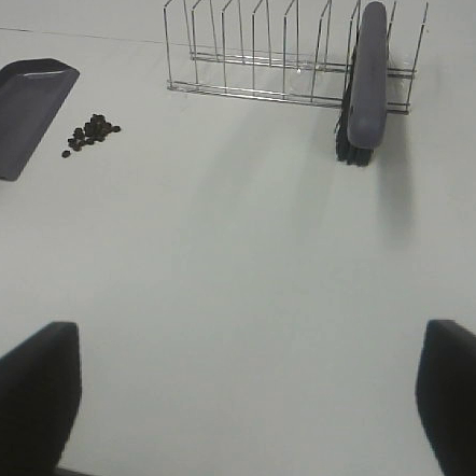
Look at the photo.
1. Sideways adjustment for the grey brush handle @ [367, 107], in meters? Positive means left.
-0.097
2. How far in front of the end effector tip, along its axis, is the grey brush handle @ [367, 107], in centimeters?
31.0
